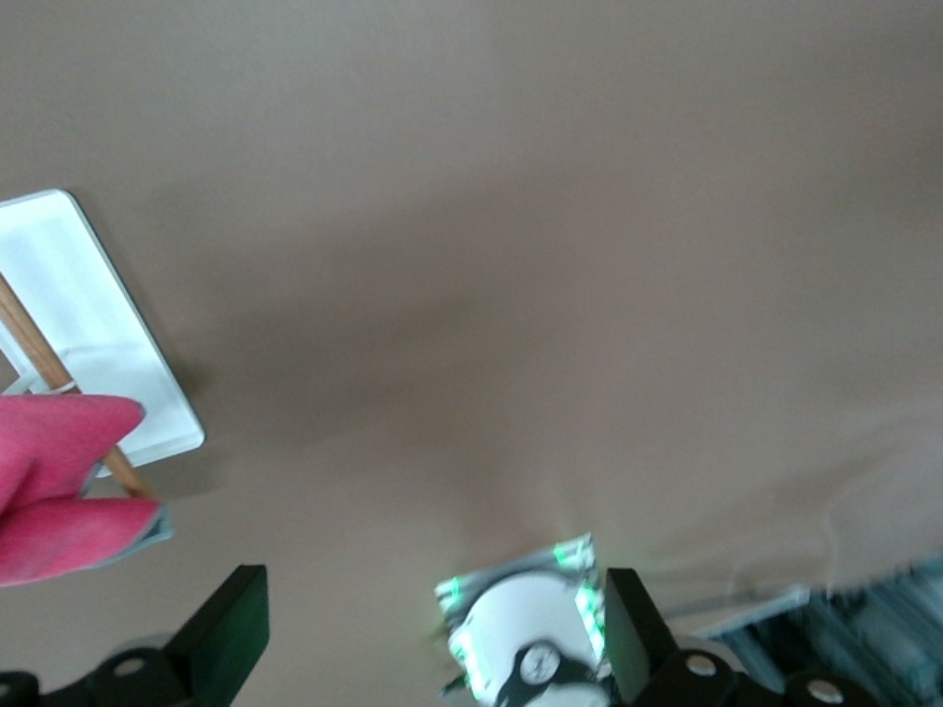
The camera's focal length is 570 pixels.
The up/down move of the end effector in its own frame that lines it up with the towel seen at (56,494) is 48 millimetres down.
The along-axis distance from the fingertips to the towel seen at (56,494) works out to 216 millimetres.
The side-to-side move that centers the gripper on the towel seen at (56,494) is 275 millimetres to the left.
